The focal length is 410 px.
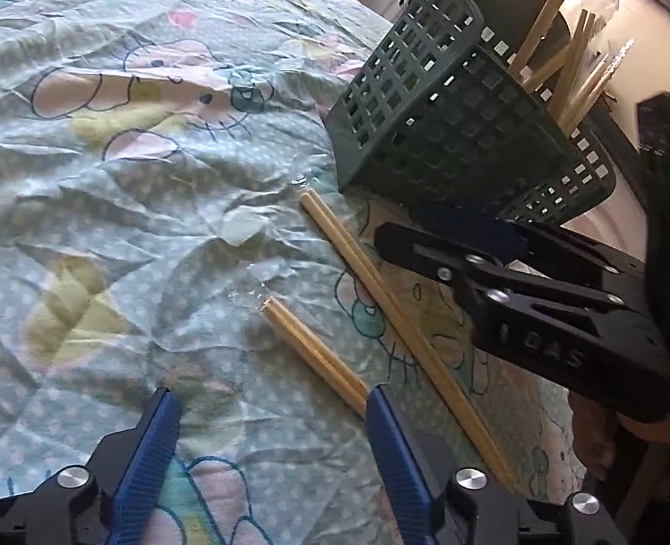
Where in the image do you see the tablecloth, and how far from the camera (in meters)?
[31,208], 0.108 meters

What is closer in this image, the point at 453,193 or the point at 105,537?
the point at 105,537

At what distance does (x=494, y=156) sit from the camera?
0.22 metres

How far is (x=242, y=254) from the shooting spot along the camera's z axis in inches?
6.05

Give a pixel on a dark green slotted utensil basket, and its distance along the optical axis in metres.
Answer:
(455,121), 0.196 metres

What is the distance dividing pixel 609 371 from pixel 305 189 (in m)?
0.15

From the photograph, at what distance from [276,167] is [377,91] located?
0.246 feet

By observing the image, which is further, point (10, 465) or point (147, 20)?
point (147, 20)

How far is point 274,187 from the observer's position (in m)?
0.19

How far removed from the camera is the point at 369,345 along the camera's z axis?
0.566 feet

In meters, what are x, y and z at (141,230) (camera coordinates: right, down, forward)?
(-0.066, -0.015, 0.131)

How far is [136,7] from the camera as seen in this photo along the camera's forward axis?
0.20 metres

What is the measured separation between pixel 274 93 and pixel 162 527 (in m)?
0.23

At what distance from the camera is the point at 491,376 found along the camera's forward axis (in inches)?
8.72

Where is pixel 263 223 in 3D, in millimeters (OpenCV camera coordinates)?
(-29, -20, 169)

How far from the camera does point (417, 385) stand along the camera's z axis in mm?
179

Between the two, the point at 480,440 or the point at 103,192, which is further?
the point at 480,440

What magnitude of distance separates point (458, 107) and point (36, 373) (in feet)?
0.67

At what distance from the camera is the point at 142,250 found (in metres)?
0.13
